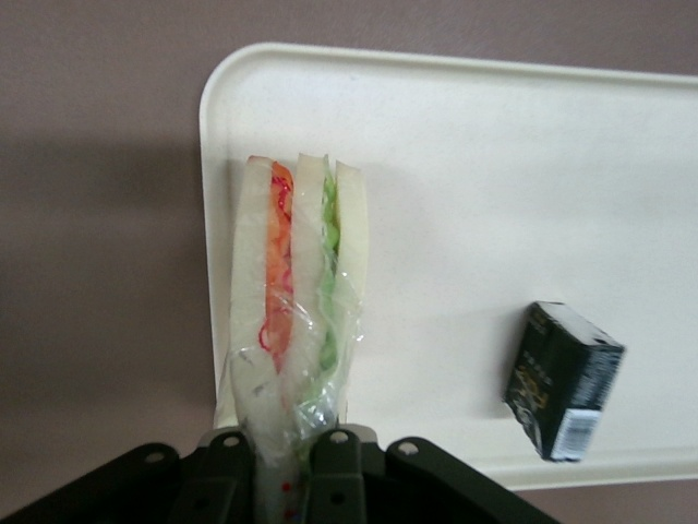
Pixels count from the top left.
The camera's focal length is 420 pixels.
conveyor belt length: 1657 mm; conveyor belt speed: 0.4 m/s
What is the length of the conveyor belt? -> The conveyor belt is 1657 mm long.
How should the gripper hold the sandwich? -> Gently, without squashing it
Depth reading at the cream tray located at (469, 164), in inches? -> It's roughly 9.0 in from the lens.
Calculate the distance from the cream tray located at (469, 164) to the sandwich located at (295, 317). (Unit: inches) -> Just about 5.7 in.
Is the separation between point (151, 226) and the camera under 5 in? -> nope
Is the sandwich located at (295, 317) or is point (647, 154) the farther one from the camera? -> I think point (647, 154).
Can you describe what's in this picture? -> A black gripper is at a plastic-wrapped sandwich on a cream tray, with a small dark box lying to the right.
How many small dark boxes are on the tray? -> Just one
